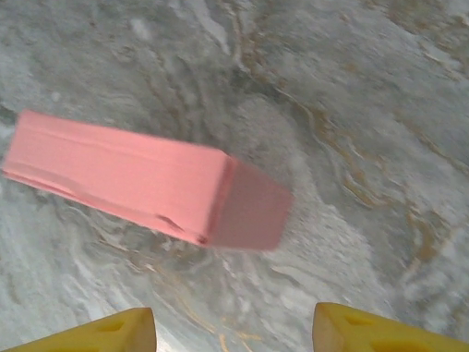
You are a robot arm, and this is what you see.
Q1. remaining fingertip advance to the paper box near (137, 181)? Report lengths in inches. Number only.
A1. 3.5

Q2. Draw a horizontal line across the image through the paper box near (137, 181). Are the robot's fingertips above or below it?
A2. below

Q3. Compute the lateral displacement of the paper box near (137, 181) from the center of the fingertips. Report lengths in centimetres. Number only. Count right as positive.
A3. -4.6

